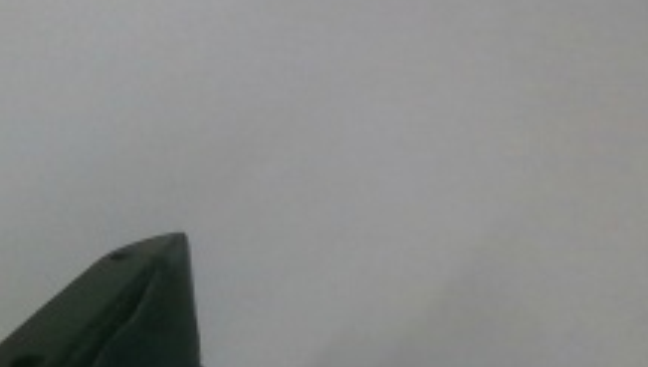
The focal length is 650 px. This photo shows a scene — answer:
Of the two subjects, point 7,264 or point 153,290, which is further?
point 7,264

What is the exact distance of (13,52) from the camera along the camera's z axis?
0.670ft

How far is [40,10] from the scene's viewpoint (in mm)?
218

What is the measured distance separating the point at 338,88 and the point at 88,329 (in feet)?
0.459

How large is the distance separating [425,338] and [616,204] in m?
0.072

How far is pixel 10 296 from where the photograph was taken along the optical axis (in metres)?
0.152

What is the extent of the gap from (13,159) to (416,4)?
0.448 ft

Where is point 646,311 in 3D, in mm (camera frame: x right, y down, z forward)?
(81, 32, 153)

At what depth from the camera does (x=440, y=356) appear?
0.476 feet

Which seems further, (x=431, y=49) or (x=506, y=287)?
(x=431, y=49)

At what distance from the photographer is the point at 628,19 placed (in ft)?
0.761

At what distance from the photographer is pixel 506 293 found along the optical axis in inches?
6.14

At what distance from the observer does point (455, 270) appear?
0.160 meters

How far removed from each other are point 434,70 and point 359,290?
0.086m

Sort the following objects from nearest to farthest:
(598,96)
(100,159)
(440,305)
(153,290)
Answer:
(153,290)
(440,305)
(100,159)
(598,96)

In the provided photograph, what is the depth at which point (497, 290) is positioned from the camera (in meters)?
0.157

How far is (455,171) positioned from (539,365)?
0.197ft

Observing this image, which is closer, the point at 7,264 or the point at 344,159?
the point at 7,264

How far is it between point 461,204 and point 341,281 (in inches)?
1.62

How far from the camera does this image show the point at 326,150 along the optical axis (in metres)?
0.184

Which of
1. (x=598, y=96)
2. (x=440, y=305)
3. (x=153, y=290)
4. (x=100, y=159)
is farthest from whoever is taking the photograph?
(x=598, y=96)

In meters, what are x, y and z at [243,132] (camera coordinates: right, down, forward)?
(-0.022, -0.014, 0.187)

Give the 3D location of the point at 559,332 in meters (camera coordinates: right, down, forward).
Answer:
(0.057, 0.036, 0.149)
